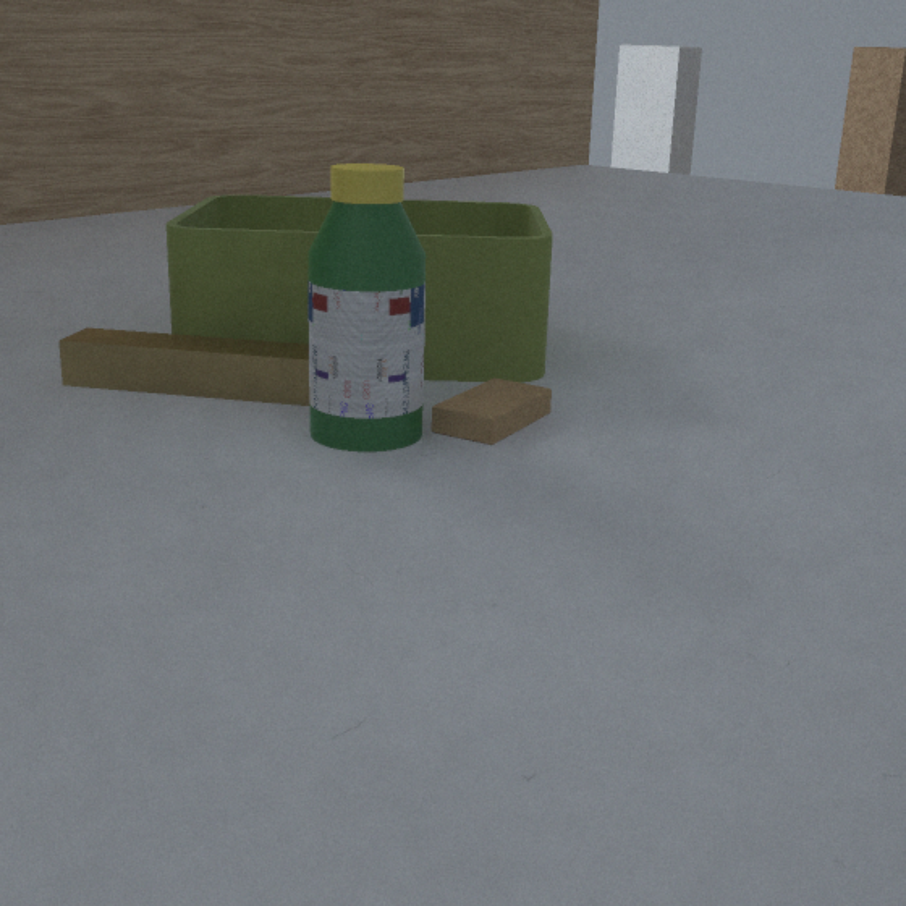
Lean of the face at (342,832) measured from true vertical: 90°
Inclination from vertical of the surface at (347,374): 0°
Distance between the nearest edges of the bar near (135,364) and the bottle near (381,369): 0.7 centimeters
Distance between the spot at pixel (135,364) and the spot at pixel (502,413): 18.4 centimeters
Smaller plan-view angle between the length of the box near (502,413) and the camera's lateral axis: 59°
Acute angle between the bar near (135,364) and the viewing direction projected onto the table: 80°
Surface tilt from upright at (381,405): 0°
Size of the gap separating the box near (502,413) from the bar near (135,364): 3.3 centimeters
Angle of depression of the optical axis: 19°
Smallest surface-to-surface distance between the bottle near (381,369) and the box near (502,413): 0.4 centimeters
